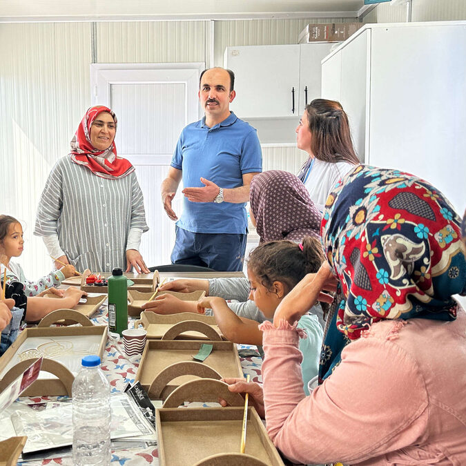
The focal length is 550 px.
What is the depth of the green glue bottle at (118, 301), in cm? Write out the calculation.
Edge pixels: (117, 267), (118, 334)
Real size: about 21.1 cm
Size in pixels = sqrt((118 - 117)^2 + (334 - 267)^2) = 67 px
Distance = focal length * real size / size in pixels = 550 * 21.1 / 67 = 173.2 cm
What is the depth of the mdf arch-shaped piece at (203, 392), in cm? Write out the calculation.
Edge pixels: (163, 402), (244, 400)
Real size: about 17.6 cm
Size in pixels = sqrt((244 - 163)^2 + (402 - 400)^2) = 81 px
Distance = focal length * real size / size in pixels = 550 * 17.6 / 81 = 119.5 cm
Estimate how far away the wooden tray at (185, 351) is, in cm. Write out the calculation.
Edge pixels: (136, 372), (239, 357)
Real size: about 27.1 cm
Size in pixels = sqrt((239 - 136)^2 + (372 - 357)^2) = 104 px
Distance = focal length * real size / size in pixels = 550 * 27.1 / 104 = 143.3 cm
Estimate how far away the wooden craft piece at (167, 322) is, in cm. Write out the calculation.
Edge pixels: (136, 323), (216, 324)
Real size: about 26.5 cm
Size in pixels = sqrt((216 - 136)^2 + (324 - 323)^2) = 80 px
Distance = focal length * real size / size in pixels = 550 * 26.5 / 80 = 182.2 cm
